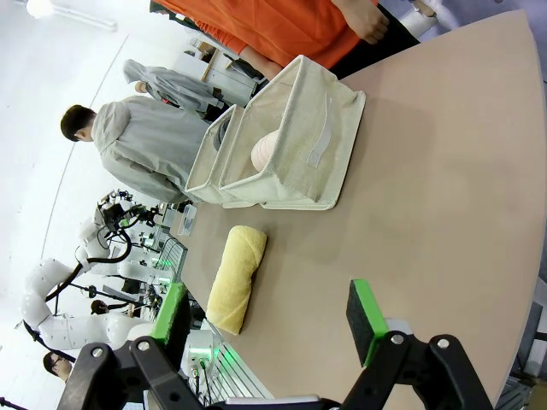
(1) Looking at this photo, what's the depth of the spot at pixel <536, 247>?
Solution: roughly 0.20 meters
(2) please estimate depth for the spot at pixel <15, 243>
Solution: roughly 3.74 meters
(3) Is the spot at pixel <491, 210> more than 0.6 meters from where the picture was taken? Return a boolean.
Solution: false
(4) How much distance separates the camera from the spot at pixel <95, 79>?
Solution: roughly 4.26 meters
